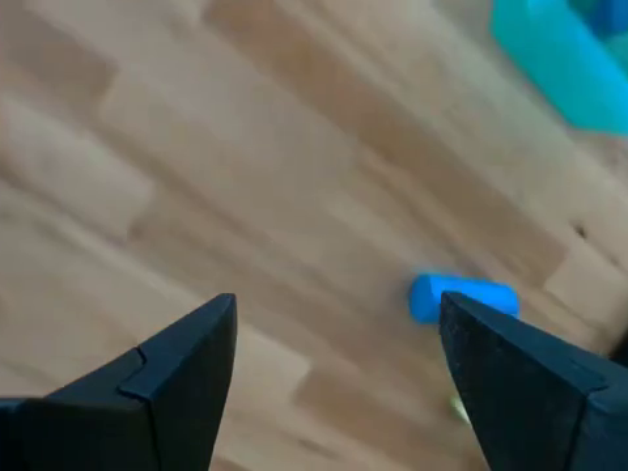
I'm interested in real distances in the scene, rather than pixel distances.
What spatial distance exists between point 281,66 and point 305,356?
18.2cm

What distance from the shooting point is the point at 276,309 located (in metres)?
0.271

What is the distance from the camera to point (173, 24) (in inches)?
8.95

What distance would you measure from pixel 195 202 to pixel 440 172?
0.512ft

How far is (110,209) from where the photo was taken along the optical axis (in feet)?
0.780

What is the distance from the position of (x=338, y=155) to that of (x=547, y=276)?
7.12 inches

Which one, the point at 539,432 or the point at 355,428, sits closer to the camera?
the point at 539,432

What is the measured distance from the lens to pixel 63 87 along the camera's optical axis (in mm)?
221

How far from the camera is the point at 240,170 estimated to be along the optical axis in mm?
250

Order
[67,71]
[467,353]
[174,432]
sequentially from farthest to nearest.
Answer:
[67,71] → [467,353] → [174,432]

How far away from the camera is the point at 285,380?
11.07 inches

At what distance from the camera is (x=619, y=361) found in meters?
0.322

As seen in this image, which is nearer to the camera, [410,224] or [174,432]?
[174,432]

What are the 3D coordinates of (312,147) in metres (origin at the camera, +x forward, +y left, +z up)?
(0.257, 0.001, 0.053)

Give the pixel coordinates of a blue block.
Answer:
(431, 298)

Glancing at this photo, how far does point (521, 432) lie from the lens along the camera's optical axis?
7.4 cm

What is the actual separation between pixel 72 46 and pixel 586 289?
0.375 m

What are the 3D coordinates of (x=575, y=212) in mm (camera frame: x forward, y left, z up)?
(306, -186, 16)
